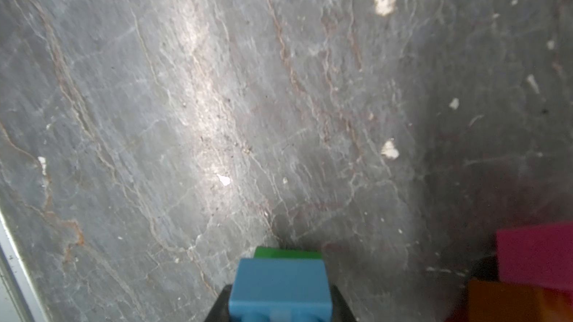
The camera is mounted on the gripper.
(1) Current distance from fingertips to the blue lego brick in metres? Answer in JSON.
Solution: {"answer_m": 0.022}
